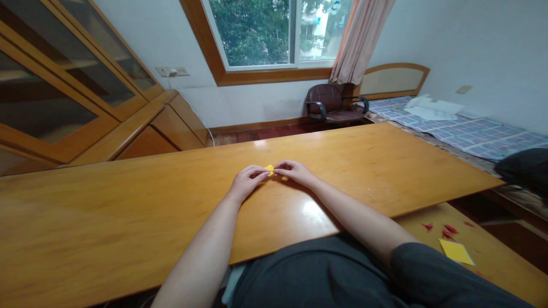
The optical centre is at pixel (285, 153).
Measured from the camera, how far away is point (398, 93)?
1.836 m

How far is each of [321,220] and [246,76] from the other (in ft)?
5.697

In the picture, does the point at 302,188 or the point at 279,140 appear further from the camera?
the point at 279,140

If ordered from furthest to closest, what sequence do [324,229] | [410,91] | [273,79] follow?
1. [410,91]
2. [273,79]
3. [324,229]

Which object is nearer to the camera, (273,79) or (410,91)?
(273,79)

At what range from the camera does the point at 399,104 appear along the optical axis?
1.660 m

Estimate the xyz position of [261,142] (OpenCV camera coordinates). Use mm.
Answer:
(-106, -66, 596)

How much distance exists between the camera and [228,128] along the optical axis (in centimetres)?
188.0

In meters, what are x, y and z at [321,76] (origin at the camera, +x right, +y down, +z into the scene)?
(0.420, -1.186, 1.531)

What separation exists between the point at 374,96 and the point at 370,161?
1821 millimetres

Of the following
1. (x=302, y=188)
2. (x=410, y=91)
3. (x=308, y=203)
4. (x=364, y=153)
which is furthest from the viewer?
(x=410, y=91)

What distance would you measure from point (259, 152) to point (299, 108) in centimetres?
158.6

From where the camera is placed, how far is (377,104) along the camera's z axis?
5.355 ft

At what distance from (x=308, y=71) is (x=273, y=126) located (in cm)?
89.9

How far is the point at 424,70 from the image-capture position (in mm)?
1649

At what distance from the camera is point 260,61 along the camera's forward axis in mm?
4346

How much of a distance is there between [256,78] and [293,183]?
62.44 inches

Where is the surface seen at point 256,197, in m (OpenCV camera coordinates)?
(-0.083, 0.168, 0.388)

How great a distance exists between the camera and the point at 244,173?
0.367 meters

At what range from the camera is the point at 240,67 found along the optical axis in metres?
1.306

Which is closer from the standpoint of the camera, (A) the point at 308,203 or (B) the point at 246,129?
(A) the point at 308,203

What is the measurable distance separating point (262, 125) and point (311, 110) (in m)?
0.710

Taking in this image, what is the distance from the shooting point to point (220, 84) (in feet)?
4.635
